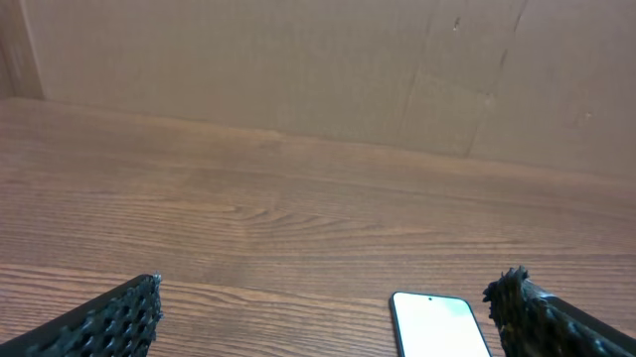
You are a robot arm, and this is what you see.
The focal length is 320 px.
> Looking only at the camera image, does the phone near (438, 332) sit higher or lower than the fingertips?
The phone near (438, 332) is lower in the camera image.
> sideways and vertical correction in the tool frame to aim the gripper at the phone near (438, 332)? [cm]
Shift 11 cm right and 17 cm down.
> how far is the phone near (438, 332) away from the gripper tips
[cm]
Distance is 24 cm.
